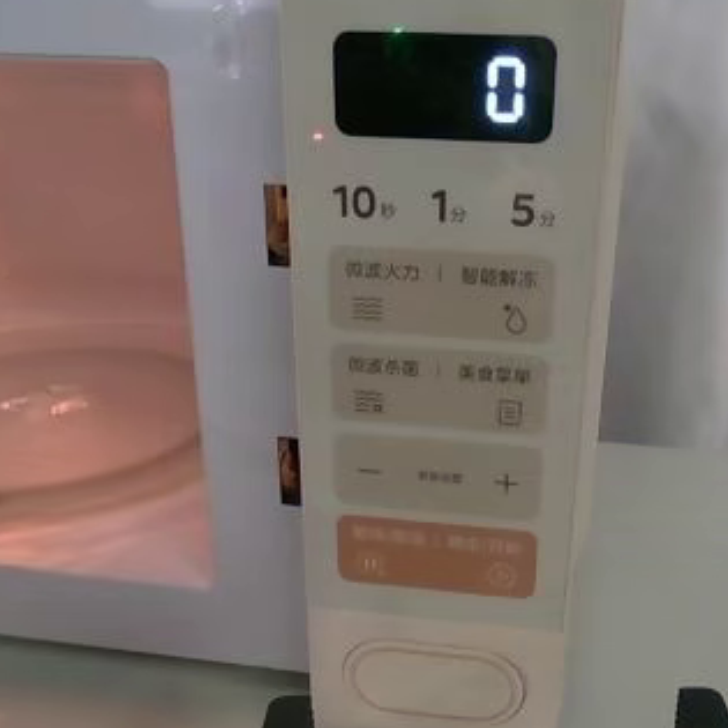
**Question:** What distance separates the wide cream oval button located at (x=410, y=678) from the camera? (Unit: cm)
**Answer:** about 28.7 cm

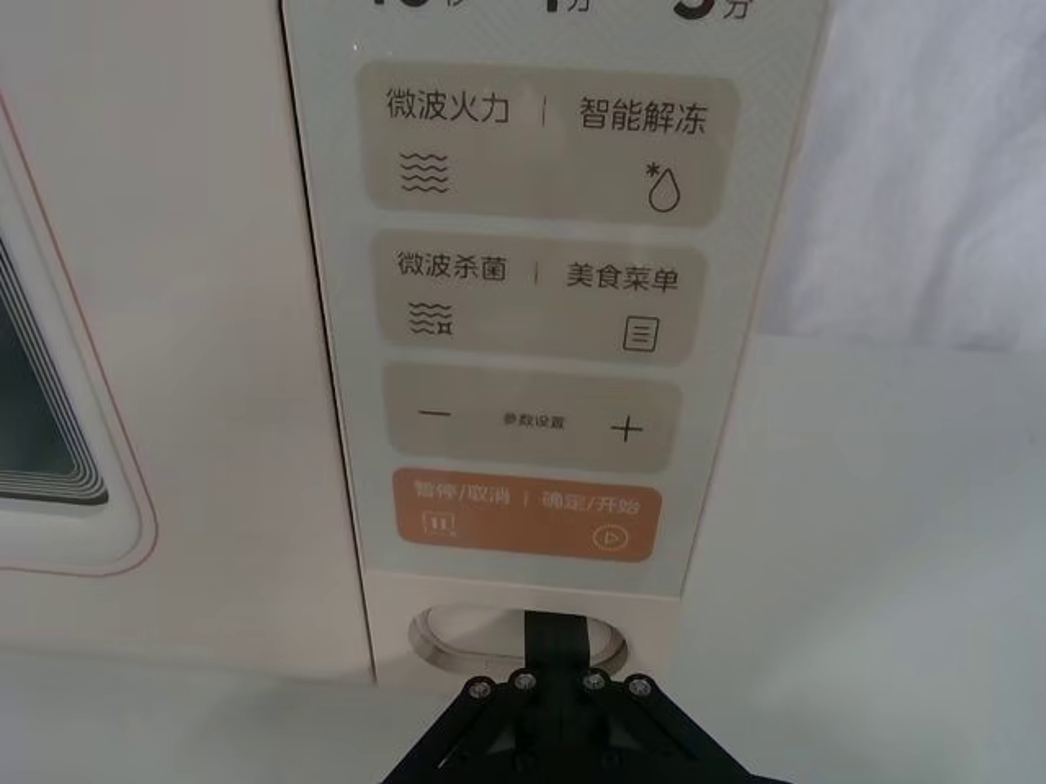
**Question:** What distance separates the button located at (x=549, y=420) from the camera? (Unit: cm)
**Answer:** about 13.0 cm

